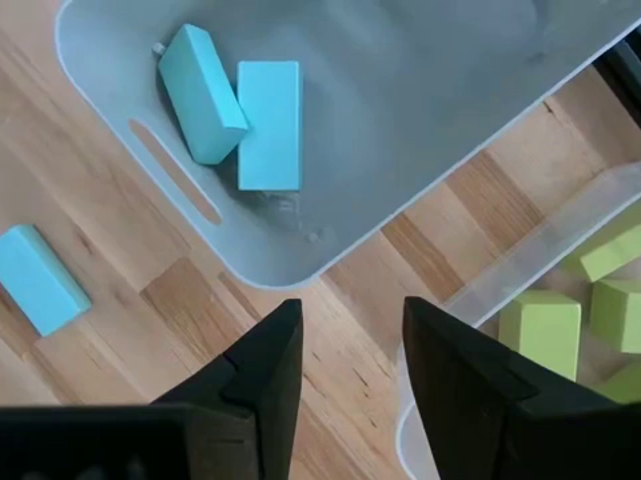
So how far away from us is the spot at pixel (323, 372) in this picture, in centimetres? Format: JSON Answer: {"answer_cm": 26.0}
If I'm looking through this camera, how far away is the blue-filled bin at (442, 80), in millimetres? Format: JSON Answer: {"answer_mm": 230}
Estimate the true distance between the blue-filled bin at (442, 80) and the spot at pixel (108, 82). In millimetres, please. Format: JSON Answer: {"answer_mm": 163}
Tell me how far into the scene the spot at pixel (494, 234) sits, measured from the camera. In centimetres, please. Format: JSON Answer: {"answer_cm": 24.4}
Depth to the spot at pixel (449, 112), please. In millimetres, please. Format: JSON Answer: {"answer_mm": 232}
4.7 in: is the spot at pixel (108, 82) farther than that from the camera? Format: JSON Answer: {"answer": true}
